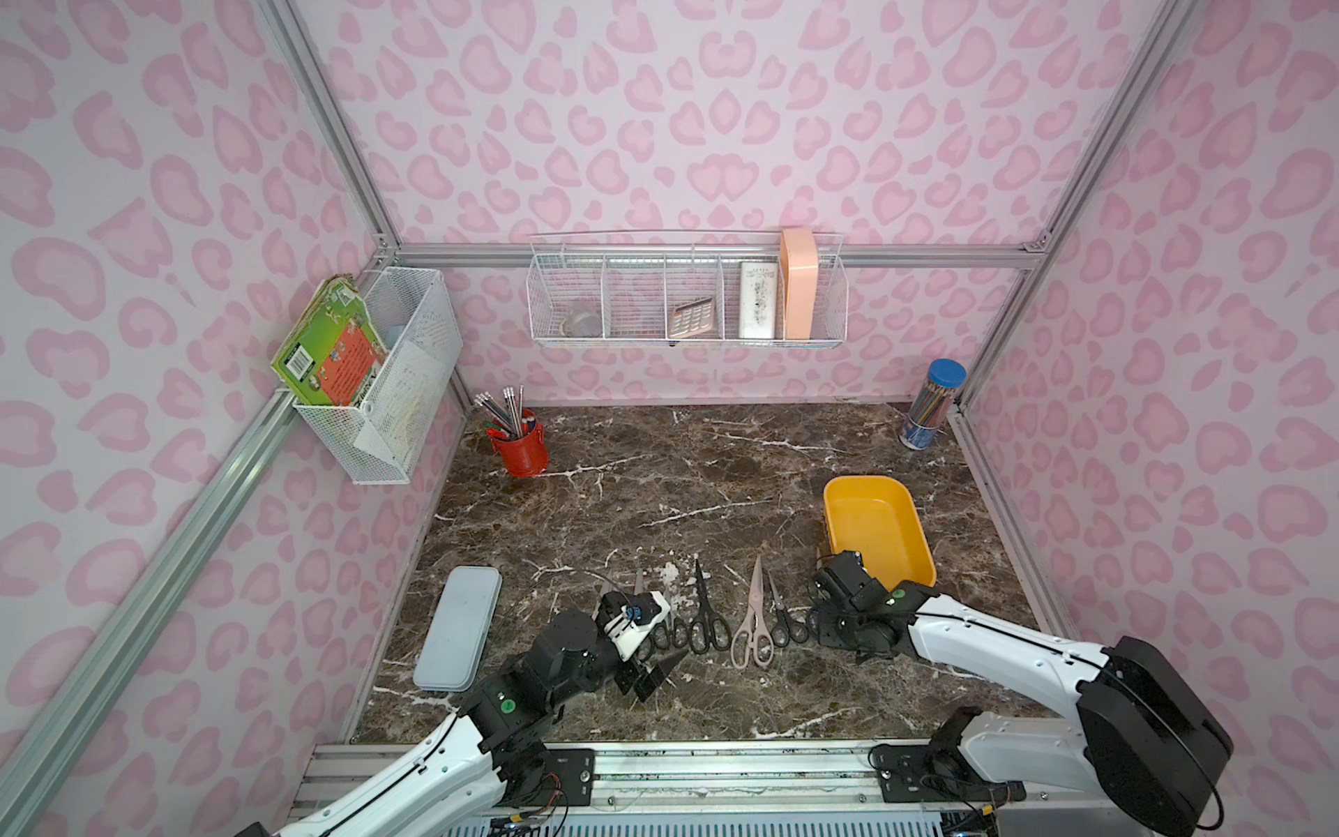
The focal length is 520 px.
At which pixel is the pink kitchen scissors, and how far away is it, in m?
(753, 637), 0.874 m
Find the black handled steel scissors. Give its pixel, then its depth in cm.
(641, 598), 65.4 cm
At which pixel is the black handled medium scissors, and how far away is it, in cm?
(786, 628), 89.2 cm
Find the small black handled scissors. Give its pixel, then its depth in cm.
(668, 633), 89.0 cm
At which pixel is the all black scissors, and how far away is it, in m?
(709, 628), 0.892 m
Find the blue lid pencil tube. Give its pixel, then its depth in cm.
(934, 402), 103.4 cm
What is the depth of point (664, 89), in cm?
80.0
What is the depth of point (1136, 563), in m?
0.820
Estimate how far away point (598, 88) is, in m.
0.797
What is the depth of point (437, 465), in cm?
117.2
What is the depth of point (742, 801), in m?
0.735
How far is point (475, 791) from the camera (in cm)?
60.5
